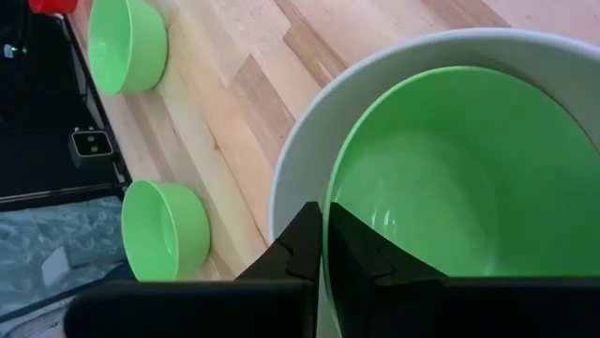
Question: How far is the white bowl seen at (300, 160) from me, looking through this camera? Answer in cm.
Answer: 15.2 cm

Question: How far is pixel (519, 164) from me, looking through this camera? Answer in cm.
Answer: 12.1 cm

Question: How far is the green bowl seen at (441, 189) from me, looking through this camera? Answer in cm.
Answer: 13.5 cm

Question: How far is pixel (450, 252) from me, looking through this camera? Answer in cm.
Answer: 13.4 cm

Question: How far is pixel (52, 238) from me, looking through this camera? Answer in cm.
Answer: 185.3 cm

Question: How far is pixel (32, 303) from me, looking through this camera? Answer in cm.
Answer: 158.4 cm

